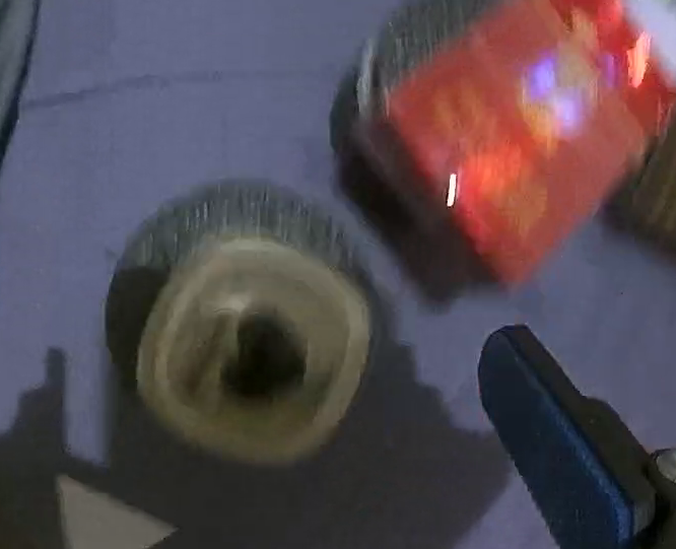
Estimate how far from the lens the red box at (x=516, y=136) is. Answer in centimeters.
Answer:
14.1cm.
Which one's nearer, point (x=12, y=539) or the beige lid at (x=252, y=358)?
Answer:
The beige lid at (x=252, y=358).
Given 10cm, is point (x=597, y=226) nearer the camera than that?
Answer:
No.
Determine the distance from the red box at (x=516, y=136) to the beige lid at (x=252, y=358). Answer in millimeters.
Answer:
80mm.
